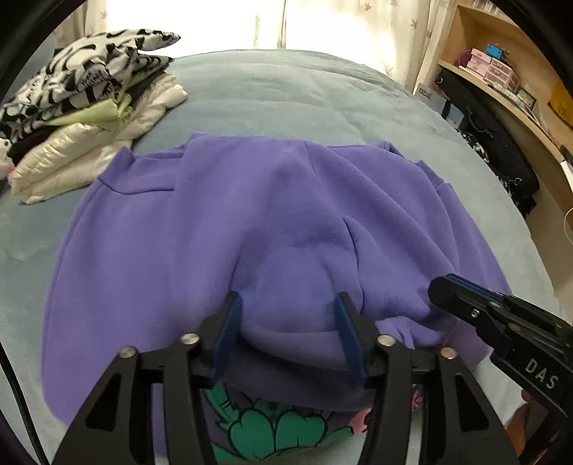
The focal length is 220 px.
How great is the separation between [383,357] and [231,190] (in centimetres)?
13.0

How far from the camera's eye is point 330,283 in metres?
0.12

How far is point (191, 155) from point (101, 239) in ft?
0.36

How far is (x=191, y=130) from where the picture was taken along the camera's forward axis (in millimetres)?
261

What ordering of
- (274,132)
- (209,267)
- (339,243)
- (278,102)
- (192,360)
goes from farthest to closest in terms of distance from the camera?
(278,102) > (274,132) > (339,243) > (209,267) > (192,360)

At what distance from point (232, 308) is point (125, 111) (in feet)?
1.02

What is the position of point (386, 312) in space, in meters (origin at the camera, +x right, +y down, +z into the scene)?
(0.058, 0.041, 0.114)

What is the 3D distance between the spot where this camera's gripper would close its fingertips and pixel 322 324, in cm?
3.2

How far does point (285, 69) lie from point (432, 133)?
44.4 cm

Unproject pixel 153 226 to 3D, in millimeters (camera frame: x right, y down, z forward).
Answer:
(-103, -12, 150)

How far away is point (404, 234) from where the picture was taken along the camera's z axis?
0.15 m

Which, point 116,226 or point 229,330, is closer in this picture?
point 229,330

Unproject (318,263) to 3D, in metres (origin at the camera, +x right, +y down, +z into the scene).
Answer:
(0.019, 0.012, 0.127)

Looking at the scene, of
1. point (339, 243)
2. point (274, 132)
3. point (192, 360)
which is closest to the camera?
point (192, 360)

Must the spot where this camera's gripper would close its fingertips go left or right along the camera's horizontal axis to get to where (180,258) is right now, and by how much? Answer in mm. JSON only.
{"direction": "left", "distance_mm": 62}

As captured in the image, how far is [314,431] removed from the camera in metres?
0.10

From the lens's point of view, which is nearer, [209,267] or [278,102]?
[209,267]

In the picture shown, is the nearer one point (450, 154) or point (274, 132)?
point (274, 132)

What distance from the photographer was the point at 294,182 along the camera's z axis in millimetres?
152

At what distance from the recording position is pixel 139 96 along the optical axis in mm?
228

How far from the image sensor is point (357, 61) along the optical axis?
0.86 metres

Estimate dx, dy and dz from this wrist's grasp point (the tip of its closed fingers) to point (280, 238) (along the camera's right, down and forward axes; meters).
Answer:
(-0.003, -0.037, 0.003)

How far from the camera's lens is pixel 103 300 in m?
0.11

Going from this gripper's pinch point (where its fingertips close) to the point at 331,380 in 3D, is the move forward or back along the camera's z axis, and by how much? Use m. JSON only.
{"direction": "back", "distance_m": 0.031}

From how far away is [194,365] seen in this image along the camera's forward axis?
0.208 feet

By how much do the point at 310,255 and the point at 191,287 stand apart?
7.0 cm

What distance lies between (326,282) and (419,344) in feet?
0.23
